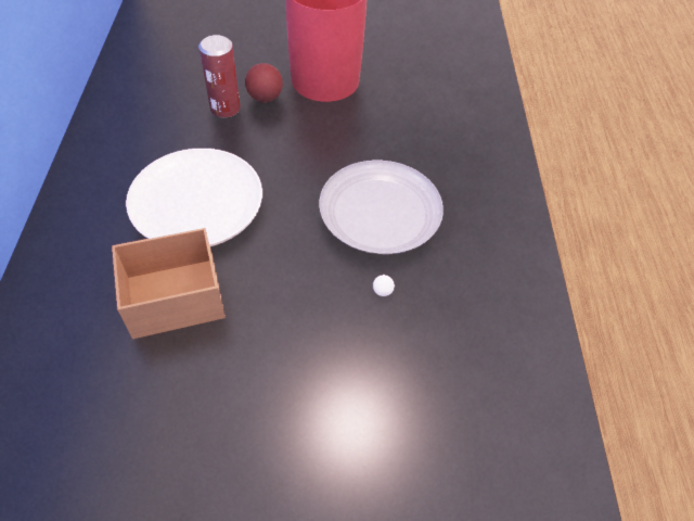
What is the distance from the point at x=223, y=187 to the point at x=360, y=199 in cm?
21.8
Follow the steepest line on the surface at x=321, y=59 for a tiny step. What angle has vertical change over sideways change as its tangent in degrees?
89
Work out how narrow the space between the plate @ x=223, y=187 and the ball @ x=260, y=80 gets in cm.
14.0
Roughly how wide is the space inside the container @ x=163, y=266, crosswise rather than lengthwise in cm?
9.6
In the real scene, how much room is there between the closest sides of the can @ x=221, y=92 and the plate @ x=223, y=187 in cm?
9.9
